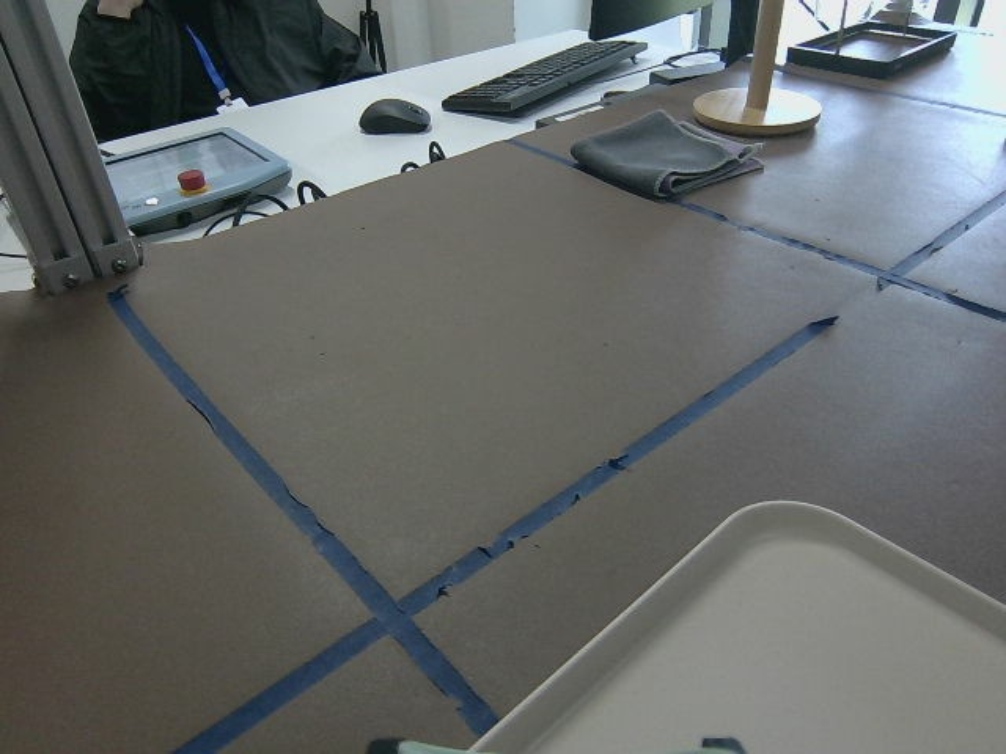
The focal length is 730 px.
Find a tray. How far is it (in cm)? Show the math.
Location: (874, 47)
Endpoints: (803, 42), (933, 55)
Apparent span = sqrt((933 - 803)^2 + (55 - 42)^2) = 131 px
Real span ≈ 16.0 cm
Depth = focal length * real span / apparent span = 730 * 16.0 / 131 = 89.2 cm
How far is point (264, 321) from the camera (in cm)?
47.2
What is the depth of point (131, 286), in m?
0.514
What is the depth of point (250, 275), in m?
0.523
